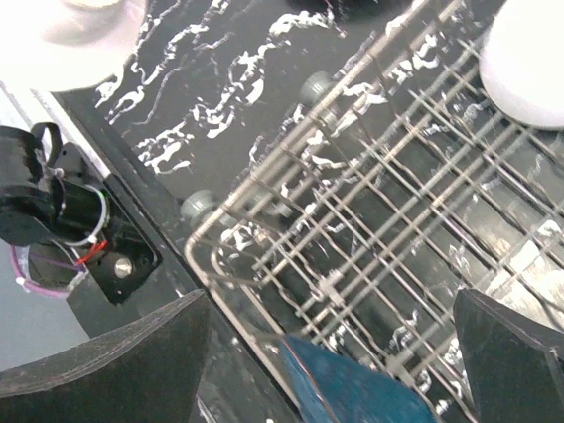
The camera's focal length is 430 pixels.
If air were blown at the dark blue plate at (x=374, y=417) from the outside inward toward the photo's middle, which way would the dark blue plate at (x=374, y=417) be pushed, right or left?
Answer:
left
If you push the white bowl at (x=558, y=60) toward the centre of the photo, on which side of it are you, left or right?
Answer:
right
